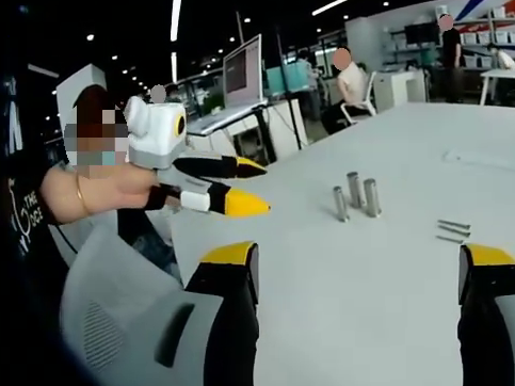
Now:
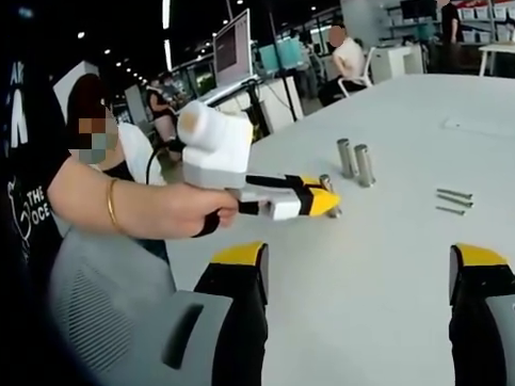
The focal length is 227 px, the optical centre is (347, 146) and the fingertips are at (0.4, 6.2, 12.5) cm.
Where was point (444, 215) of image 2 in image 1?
[444, 245]
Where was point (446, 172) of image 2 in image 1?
[446, 203]
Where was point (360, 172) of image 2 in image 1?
[368, 203]
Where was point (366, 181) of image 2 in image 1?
[373, 212]
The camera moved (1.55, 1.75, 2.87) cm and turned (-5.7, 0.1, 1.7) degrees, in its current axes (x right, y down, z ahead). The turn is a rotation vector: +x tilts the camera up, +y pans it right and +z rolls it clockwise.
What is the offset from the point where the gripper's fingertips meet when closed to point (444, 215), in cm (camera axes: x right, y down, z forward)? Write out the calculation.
Match in image 1: (444, 245)
Lens distortion: too large to triangulate
Depth ≈ 25.3 cm
Right of the camera ≈ 11.9 cm
Down from the camera ≈ 8.6 cm
Offset = (right, down, depth) − fingertips = (11.9, 8.6, 25.3) − (0.4, 6.2, 12.5) = (11.5, 2.4, 12.8) cm
Between the fingers? no
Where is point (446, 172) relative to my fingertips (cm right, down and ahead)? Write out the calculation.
Match in image 1: (446, 203)
Lens distortion: too large to triangulate
Depth ≈ 33.1 cm
Right of the camera ≈ 15.4 cm
Down from the camera ≈ 4.0 cm
Offset = (right, down, depth) − fingertips = (15.4, 4.0, 33.1) − (0.4, 6.2, 12.5) = (15.0, -2.2, 20.6) cm
Between the fingers? no
